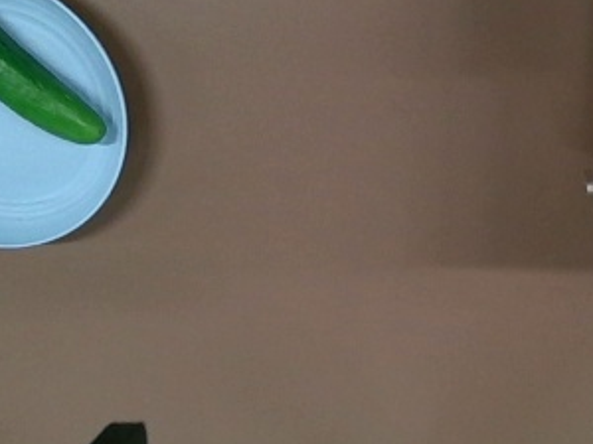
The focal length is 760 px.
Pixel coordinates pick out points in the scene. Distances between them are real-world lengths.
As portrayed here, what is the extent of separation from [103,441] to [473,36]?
1.657 ft

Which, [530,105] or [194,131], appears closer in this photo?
[530,105]

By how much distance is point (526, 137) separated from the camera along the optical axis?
1.954ft

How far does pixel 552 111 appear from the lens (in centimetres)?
58.4

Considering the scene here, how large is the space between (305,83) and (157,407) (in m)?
0.335

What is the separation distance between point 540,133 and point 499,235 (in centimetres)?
9.5

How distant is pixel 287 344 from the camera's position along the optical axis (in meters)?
0.699

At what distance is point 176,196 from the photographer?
669mm

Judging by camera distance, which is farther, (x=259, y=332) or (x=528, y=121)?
(x=259, y=332)

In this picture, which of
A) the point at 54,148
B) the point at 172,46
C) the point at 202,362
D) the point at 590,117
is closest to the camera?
the point at 590,117

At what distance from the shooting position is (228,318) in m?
0.700

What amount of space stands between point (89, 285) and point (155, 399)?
0.123 m

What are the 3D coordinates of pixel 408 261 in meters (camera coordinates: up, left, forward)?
(-0.034, -0.096, 0.651)

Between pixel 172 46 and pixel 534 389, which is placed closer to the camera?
pixel 172 46

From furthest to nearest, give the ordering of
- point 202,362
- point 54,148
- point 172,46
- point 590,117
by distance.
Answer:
point 202,362, point 54,148, point 172,46, point 590,117

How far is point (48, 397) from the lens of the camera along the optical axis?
761 millimetres

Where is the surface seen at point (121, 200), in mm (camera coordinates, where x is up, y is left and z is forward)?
(20, 144, 680)

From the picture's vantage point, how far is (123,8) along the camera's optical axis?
62.3 cm

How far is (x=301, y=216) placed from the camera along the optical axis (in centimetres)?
65.5

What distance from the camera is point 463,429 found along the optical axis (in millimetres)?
697

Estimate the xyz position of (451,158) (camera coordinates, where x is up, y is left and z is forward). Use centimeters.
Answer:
(5.2, -12.7, 61.4)

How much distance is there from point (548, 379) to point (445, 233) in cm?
16.7

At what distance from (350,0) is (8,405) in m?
0.491
